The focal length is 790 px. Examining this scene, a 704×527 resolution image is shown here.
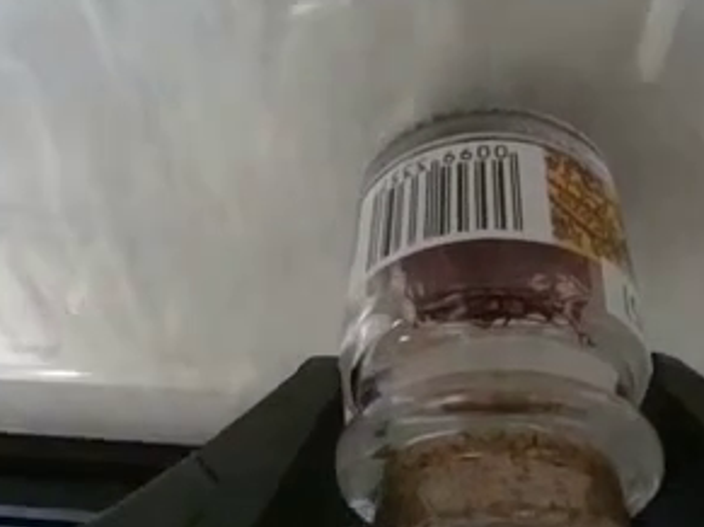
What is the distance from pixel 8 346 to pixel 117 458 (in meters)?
0.043

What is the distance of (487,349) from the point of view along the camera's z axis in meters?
0.089

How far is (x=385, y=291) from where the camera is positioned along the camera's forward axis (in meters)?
0.101

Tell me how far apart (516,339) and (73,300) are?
0.111 metres

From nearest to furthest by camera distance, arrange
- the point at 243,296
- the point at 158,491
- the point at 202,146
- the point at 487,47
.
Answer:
the point at 158,491
the point at 487,47
the point at 202,146
the point at 243,296

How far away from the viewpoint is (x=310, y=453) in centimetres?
8.0

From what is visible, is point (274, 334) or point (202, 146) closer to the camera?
point (202, 146)

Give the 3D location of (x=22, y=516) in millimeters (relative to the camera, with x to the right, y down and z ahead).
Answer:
(-83, 65, 208)

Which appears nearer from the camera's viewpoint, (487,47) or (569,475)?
(569,475)

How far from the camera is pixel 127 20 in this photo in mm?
117

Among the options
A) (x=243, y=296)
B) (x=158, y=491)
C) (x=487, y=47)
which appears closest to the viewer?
(x=158, y=491)

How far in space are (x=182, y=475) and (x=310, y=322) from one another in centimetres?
9.2

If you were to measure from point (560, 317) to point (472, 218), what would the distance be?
0.018m

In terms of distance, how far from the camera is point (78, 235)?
15.4 cm

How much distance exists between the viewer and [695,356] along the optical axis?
15.8 cm

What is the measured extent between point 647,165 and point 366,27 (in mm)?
51

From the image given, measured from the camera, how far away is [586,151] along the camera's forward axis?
114 millimetres

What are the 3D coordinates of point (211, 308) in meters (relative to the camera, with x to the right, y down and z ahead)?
(-0.029, 0.009, 0.165)

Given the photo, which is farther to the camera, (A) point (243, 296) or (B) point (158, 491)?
(A) point (243, 296)

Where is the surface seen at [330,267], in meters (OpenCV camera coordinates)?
(-0.004, 0.001, 0.151)

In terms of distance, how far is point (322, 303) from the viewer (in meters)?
0.160

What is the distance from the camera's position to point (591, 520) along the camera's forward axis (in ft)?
0.264
